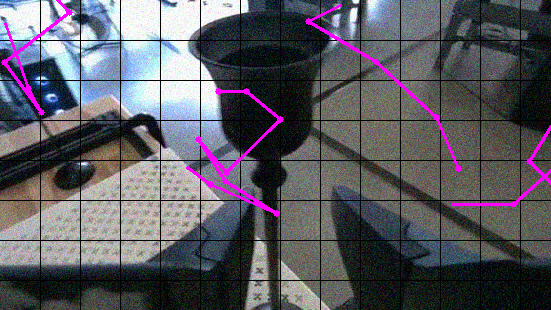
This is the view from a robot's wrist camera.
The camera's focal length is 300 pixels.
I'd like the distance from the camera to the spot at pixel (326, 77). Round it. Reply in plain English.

The distance from the camera to the spot at pixel (326, 77) is 2.6 metres.

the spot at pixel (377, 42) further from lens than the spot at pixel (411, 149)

Yes

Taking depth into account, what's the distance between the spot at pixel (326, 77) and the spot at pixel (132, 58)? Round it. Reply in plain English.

The direct distance between the spot at pixel (326, 77) and the spot at pixel (132, 58) works out to 2.0 metres.

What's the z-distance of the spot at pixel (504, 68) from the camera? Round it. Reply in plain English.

The camera depth at the spot at pixel (504, 68) is 2.5 metres.

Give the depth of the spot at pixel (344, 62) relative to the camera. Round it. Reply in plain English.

The depth of the spot at pixel (344, 62) is 2.8 metres.

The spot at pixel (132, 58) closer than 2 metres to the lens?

No

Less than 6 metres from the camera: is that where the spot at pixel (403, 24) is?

Yes

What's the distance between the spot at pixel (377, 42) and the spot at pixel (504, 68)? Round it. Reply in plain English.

The spot at pixel (377, 42) and the spot at pixel (504, 68) are 1.1 metres apart.

